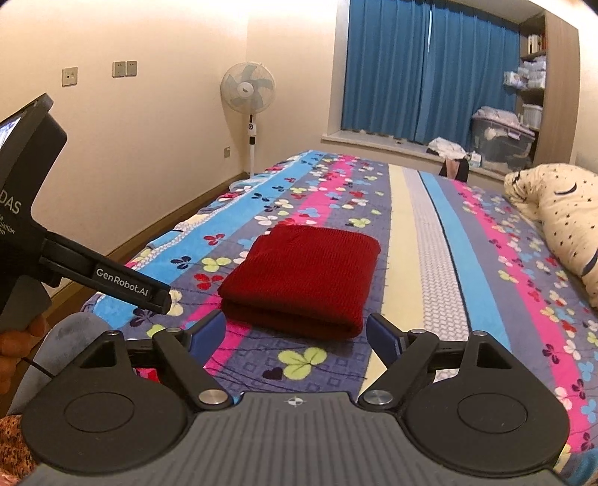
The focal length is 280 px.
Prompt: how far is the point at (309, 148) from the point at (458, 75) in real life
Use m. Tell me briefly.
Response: Measured point to point, the point at (458, 75) and the point at (309, 148) are 1.75 m apart.

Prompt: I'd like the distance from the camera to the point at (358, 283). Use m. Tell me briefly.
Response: The distance between the lens and the point at (358, 283) is 0.48 m.

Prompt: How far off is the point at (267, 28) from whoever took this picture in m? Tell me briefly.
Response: Seen from the camera, the point at (267, 28) lies at a depth of 1.83 m.

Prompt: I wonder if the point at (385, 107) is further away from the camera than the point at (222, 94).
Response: yes

